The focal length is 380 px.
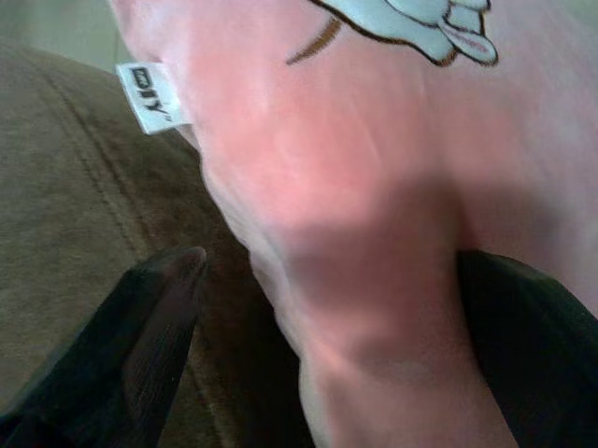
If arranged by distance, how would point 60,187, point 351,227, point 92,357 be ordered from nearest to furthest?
point 92,357
point 351,227
point 60,187

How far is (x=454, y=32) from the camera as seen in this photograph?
4.79 inches

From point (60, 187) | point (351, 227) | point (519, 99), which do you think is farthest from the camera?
point (60, 187)

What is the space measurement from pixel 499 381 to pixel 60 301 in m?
0.135

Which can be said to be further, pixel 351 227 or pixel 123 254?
pixel 123 254

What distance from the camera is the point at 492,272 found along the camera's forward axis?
88 millimetres

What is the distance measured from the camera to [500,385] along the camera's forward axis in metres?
0.083

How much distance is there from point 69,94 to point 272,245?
0.146m

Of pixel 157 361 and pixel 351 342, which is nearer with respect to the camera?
pixel 157 361

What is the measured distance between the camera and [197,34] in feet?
0.370

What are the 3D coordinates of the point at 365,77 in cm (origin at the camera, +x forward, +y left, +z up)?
(9.9, -1.6, 3.8)

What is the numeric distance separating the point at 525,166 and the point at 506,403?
7.4cm

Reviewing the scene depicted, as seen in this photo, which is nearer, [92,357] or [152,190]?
[92,357]

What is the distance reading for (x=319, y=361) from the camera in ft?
0.331

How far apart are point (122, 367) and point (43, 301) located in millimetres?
89

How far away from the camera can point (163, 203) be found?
0.165 meters

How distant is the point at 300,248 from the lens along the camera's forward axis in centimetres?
9.5

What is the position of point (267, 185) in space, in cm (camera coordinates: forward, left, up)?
(9.8, 0.9, 1.0)

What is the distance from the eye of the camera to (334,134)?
94 millimetres

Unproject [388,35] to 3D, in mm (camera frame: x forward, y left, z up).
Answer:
(108, -24, 53)

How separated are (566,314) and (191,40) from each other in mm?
116

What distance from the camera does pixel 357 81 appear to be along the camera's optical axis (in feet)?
0.323

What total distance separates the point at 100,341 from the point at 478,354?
8.0 centimetres
